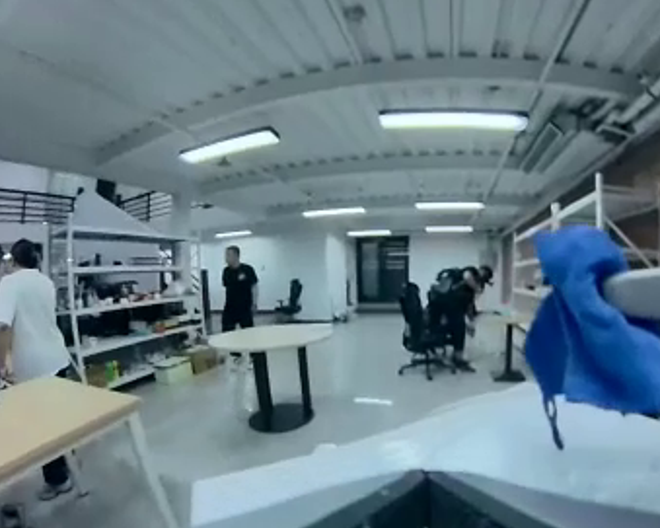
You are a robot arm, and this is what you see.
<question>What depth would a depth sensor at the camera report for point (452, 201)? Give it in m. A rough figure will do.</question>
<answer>approx. 4.6 meters</answer>
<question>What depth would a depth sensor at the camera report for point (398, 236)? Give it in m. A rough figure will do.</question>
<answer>approx. 5.2 meters</answer>
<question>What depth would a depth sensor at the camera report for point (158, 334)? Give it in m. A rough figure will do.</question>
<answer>approx. 3.6 meters</answer>
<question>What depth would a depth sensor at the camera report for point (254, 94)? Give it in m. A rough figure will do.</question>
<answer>approx. 2.5 meters</answer>
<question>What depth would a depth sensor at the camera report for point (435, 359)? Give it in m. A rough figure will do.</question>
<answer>approx. 3.2 meters</answer>
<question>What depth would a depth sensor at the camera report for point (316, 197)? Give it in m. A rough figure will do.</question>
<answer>approx. 5.3 meters</answer>
